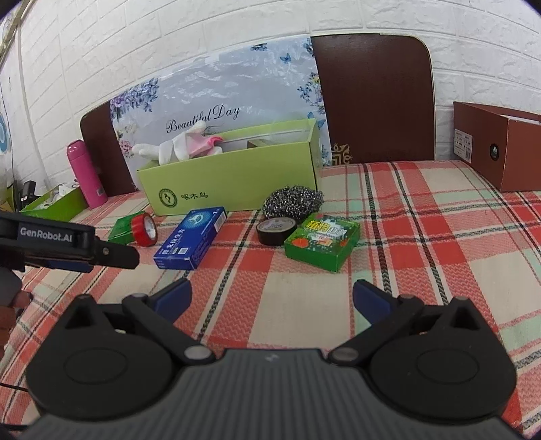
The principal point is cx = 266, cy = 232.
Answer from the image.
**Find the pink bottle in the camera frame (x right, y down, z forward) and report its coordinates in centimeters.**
-50.8, -15.8, 51.3

